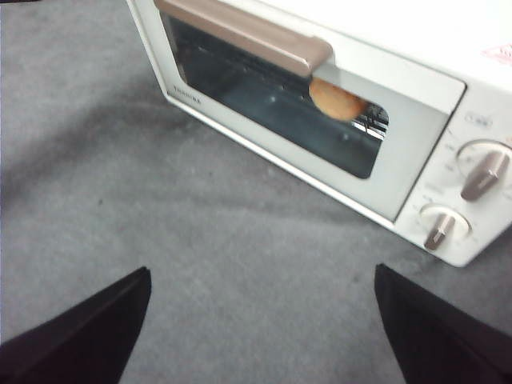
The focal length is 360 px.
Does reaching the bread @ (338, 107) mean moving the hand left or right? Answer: right
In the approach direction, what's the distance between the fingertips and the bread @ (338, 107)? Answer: about 7.4 in
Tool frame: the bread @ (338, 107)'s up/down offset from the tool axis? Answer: 1.2 in up
